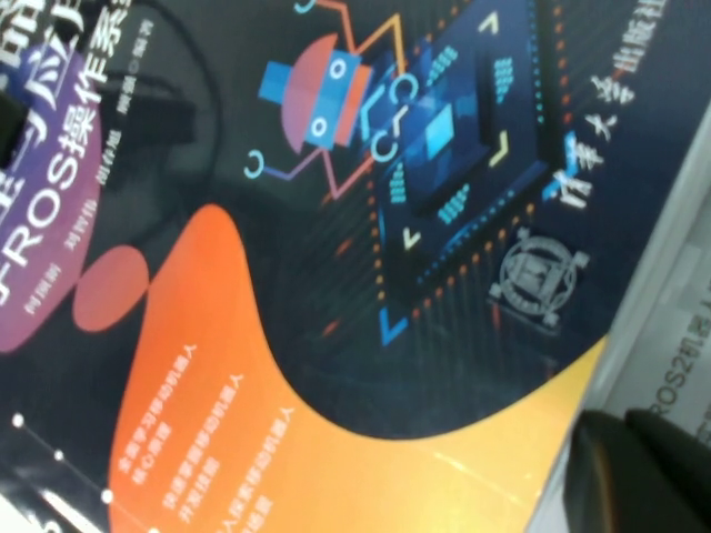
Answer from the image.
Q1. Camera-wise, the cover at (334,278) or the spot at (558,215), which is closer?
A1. the spot at (558,215)

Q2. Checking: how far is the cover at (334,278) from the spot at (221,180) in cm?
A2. 4.5 centimeters

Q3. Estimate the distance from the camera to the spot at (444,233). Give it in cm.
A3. 14.5 centimeters

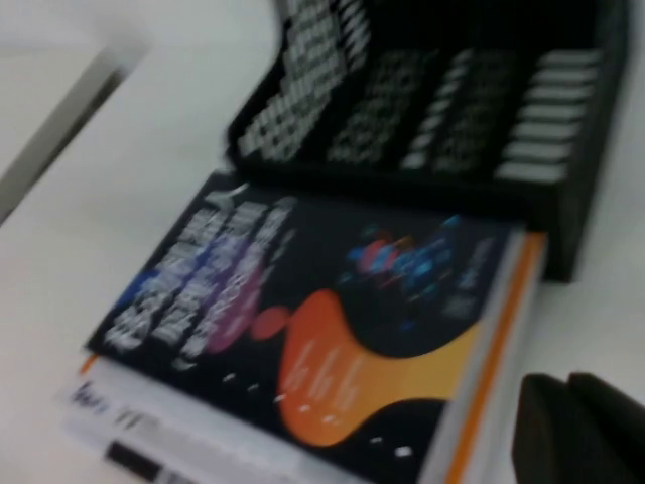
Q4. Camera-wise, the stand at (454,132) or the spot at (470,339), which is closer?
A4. the spot at (470,339)

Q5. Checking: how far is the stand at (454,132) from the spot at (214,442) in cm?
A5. 31.2 centimeters

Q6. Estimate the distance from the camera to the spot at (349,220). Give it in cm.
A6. 42.8 centimeters

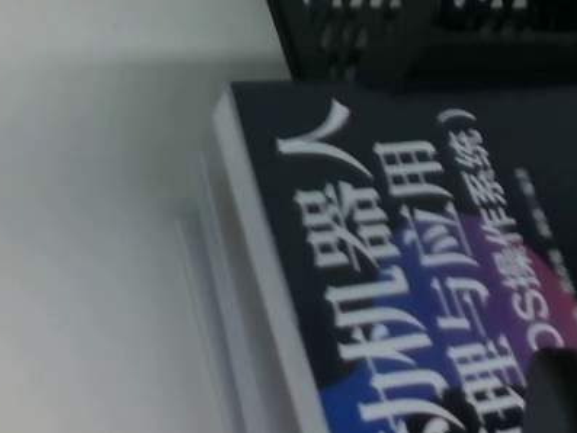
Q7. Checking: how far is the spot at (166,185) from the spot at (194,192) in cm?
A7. 1.2 centimeters

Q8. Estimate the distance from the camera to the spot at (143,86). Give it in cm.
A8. 39.7 centimeters

